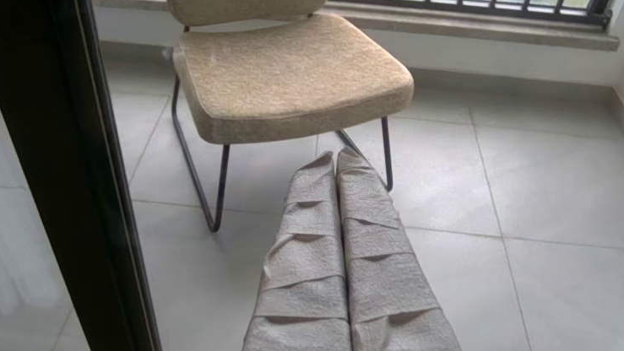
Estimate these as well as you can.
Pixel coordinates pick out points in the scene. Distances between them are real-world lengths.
pixel <312, 83> to pixel <216, 128> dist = 0.31m
measured distance pixel <212, 238> to pixel <615, 298> = 1.13m
which farther pixel <259, 183> vs pixel <312, 83> = pixel <259, 183>
